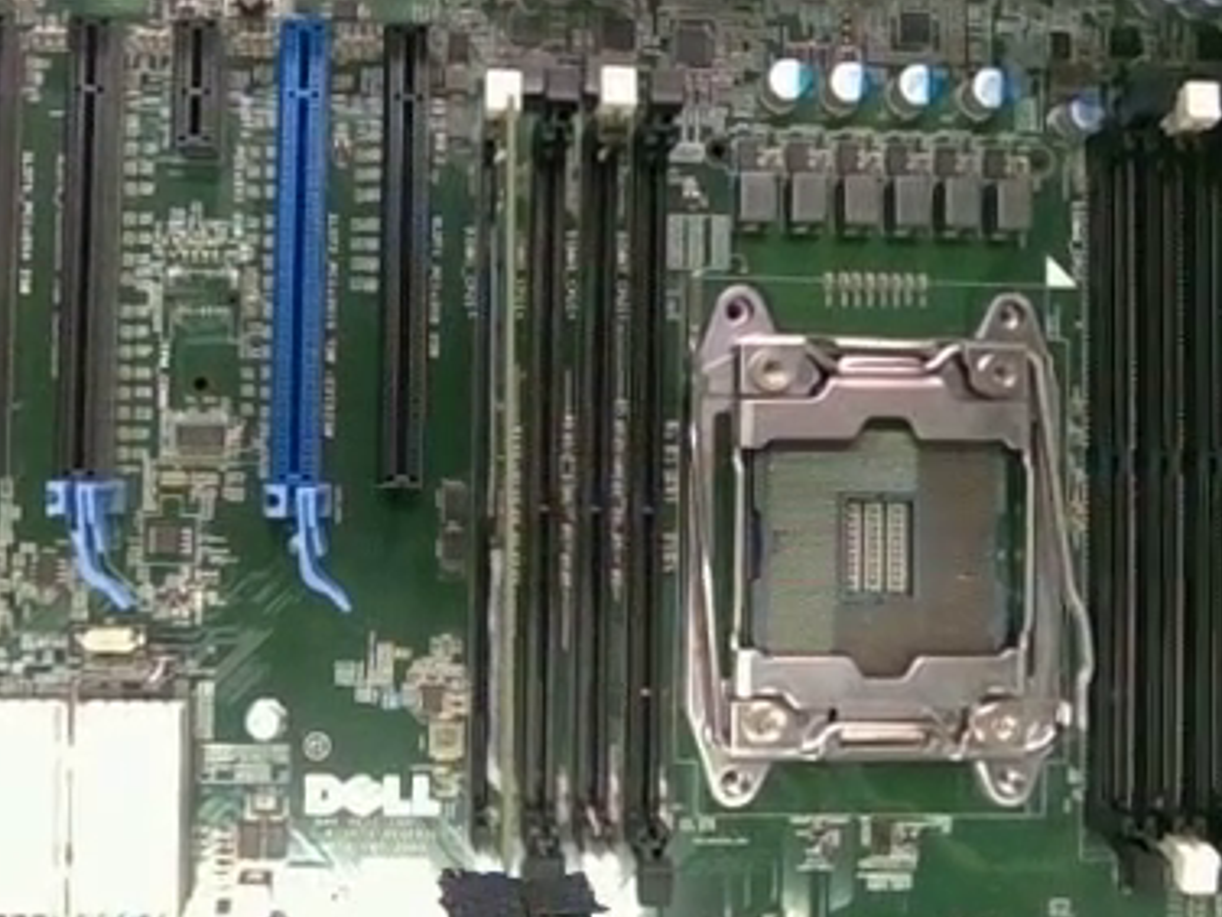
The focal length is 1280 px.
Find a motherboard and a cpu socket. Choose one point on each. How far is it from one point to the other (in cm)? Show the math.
Motherboard: at (479, 349), depth: about 25.7 cm
Cpu socket: at (885, 603), depth: about 25.6 cm
Difference in the image plane: about 9.6 cm
Depth difference = 25.7 - 25.6 = 0.1 cm
Total distance = sqrt(difference in the image plane^2 + depth difference^2) = sqrt(9.6^2 + 0.1^2) = 9.6 cm
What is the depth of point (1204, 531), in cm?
25.8
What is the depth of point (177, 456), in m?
0.254
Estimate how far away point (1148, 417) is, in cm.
25.8
